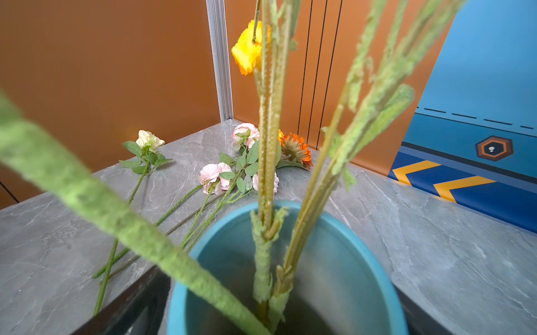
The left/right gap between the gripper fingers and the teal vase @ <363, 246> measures 4.1 cm to the right.
